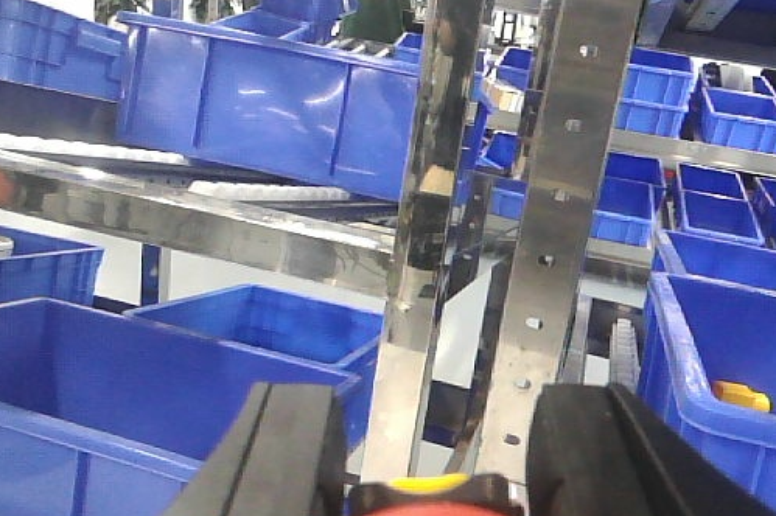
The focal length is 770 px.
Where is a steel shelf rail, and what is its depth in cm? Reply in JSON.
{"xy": [335, 254], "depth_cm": 56.6}
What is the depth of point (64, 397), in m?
1.02
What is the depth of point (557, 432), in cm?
11.0
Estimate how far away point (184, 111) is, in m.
1.00
